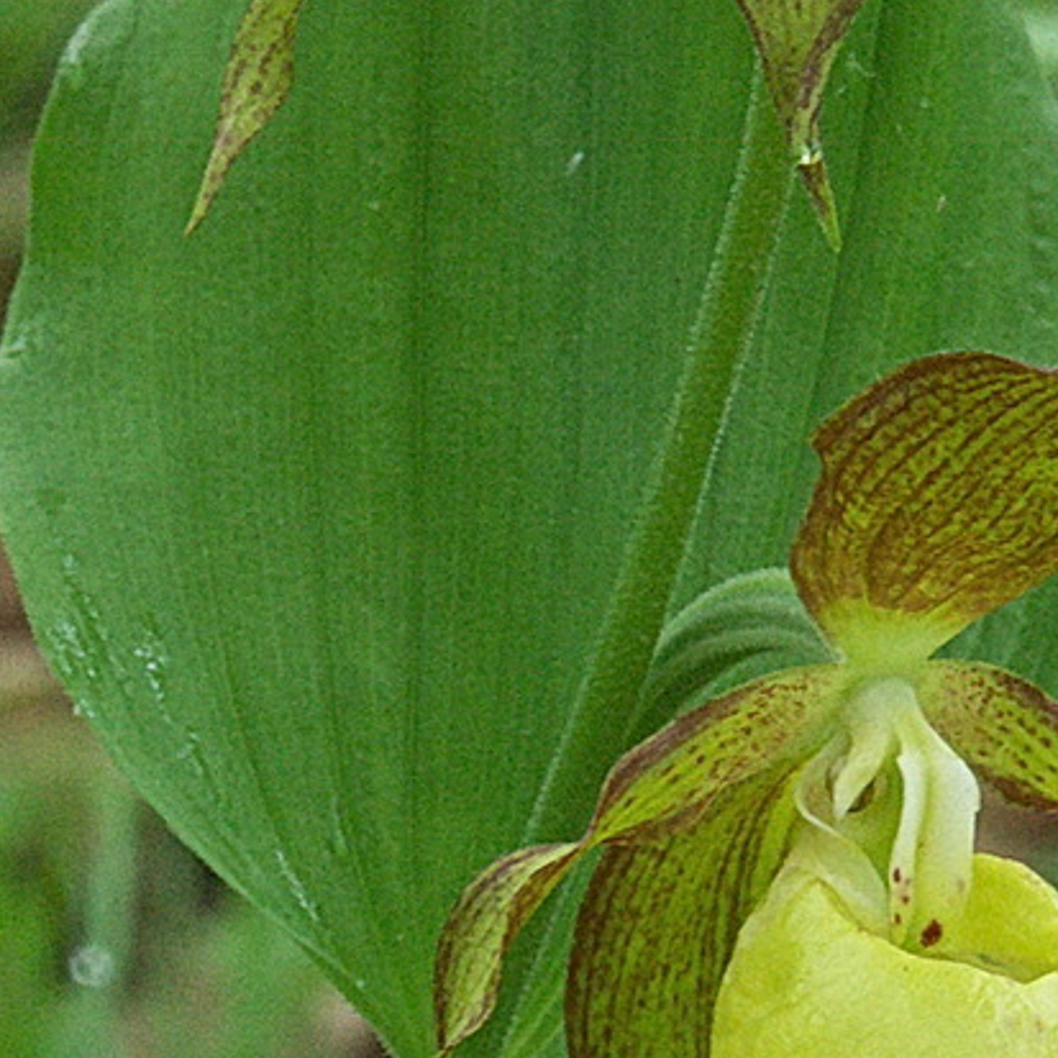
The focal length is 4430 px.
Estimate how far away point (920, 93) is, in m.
0.336
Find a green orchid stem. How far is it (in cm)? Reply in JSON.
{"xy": [677, 472], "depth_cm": 29.9}
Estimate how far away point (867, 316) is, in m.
0.336
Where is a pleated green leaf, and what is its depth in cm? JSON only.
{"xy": [467, 311], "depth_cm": 32.6}
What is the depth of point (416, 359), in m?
0.325
